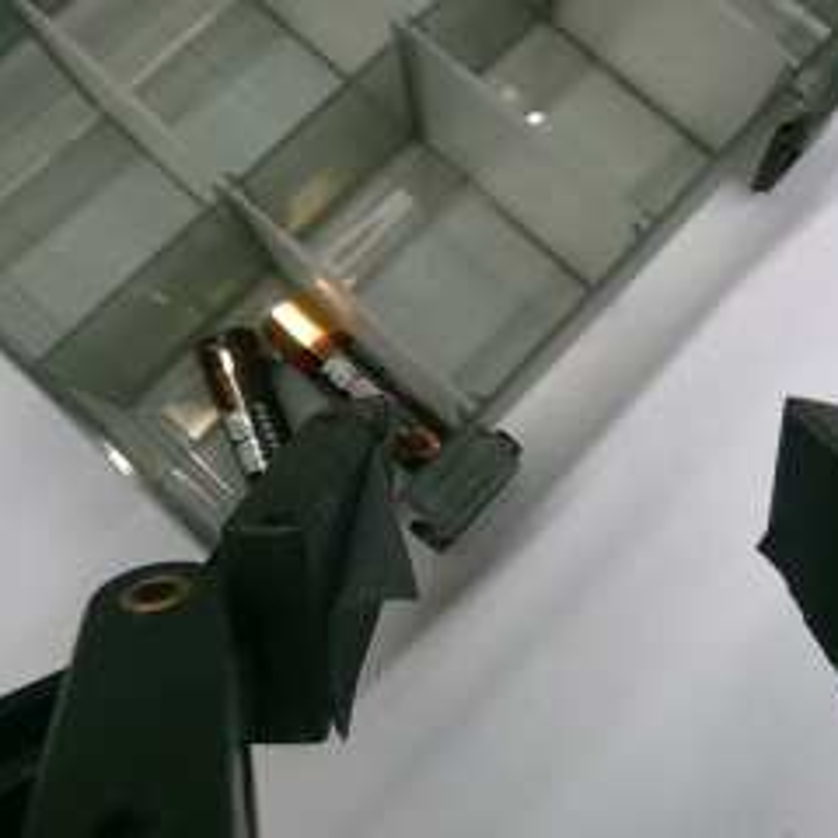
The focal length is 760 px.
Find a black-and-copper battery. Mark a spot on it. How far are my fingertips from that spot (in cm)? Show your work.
Where the fingertips would meet: pixel (575, 470), depth ~ 11.4 cm
Black-and-copper battery: pixel (228, 354), depth ~ 16.2 cm
Forward = object depth - fingertip depth = 16.2 - 11.4 = 4.8 cm
Right of the fingertips ~ -7.0 cm
Down from the fingertips ~ -2.2 cm
Straight-line distance = sqrt(forward**2 + right**2 + down**2) = sqrt(4.8**2 + (-7.0)**2 + (-2.2)**2) = 8.8 cm
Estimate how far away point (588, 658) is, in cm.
16.9
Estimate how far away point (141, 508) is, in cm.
16.9
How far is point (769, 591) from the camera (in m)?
0.174
